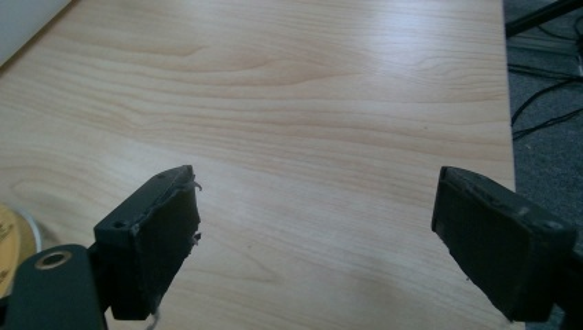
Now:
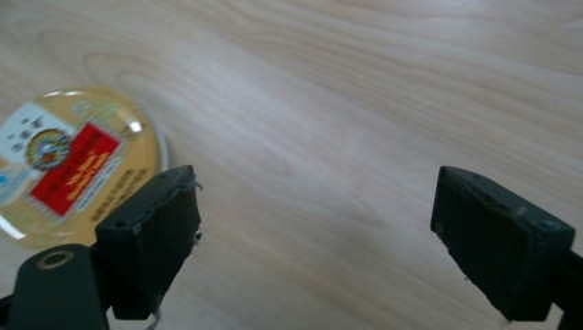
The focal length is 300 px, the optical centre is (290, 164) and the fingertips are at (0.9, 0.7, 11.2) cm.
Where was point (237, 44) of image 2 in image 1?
[130, 137]
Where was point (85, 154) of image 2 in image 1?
out of view
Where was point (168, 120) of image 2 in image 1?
[57, 217]
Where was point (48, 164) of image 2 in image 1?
out of view
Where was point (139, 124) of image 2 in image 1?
[7, 226]
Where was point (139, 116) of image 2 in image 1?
[8, 218]
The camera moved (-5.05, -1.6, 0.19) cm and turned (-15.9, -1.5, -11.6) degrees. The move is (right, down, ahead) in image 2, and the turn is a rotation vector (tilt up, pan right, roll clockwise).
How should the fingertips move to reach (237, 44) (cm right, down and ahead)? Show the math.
In image 1: (130, 137)
Lens distortion: small
Corrected for the turn = (130, 137) rotated by (15.9, 1.5, 11.6) degrees = (145, 16)
Shift in x = 145 - 237 = -92 px
Pixels from centre = 145 - 290 = -145 px
Depth = (focal length * move right - pixels from centre * move ahead) / shift = (300 * (-5.05) - (-145) * 0.19) / (-92) = (-1515 - (-27.55)) / (-92) = -1487.45 / (-92) = 16.2 cm
Right of the camera = (x - centre x) * depth / focal length = (237 - 290) * 16.2 / 300 = -2.9 cm
Down from the camera = (y - centre y) * depth / focal length = (44 - 164) * 16.2 / 300 = -6.5 cm
Offset = (right, down, depth) - fingertips = (-2.9, -6.5, 16.2) - (0.9, 0.7, 11.2) = (-3.8, -7.2, 5.0) cm
Between the fingers? no
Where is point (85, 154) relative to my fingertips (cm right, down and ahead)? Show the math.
In image 1: out of view, so can't triangulate
Depth by eye ≈ 11.9 cm
Right of the camera = (x - centre x) * depth / focal length = (85 - 290) * 11.9 / 300 = -8.1 cm
Down from the camera = (y - centre y) * depth / focal length = (154 - 164) * 11.9 / 300 = -0.4 cm
Offset = (right, down, depth) - fingertips = (-8.1, -0.4, 11.9) - (0.9, 0.7, 11.2) = (-9.0, -1.1, 0.7) cm
Between the fingers? no
